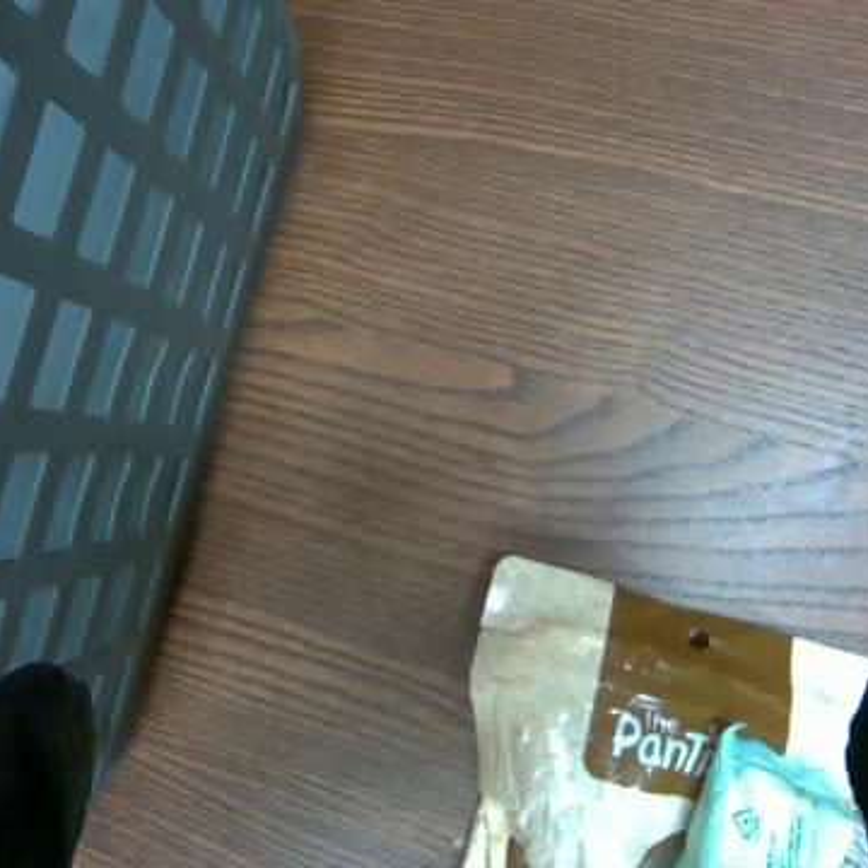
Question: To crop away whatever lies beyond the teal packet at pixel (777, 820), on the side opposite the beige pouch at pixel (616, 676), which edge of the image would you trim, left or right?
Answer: right

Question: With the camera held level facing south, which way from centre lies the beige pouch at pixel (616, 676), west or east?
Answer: west

